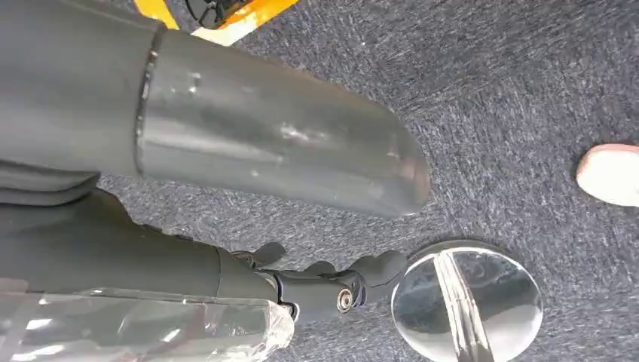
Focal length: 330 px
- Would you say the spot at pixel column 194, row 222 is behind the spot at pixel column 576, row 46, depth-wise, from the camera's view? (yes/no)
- Yes.
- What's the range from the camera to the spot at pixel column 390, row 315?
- 80.4 cm.
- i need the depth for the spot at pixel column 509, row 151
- 63.3 cm.
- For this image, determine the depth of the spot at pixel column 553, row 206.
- 64.9 cm.
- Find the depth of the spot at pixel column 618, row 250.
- 65.4 cm.
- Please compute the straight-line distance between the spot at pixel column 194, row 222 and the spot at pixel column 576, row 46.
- 87.8 cm.
